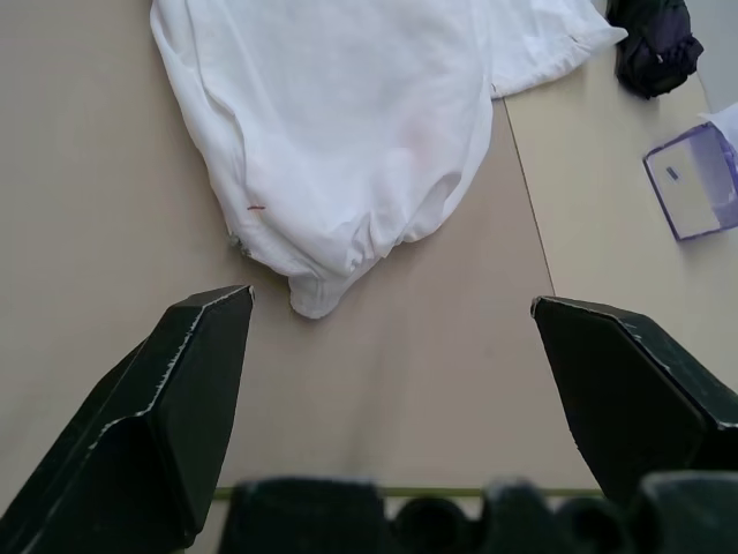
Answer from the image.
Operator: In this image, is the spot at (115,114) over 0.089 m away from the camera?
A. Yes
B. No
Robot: A
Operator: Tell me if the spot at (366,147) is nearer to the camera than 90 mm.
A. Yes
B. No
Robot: B
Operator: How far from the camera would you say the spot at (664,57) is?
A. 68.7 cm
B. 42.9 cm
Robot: B
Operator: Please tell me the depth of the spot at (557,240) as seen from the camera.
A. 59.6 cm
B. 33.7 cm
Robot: B
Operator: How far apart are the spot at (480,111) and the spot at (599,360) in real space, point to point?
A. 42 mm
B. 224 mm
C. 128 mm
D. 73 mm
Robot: B
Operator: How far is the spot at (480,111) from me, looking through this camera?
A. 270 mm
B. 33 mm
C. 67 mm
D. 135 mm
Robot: A
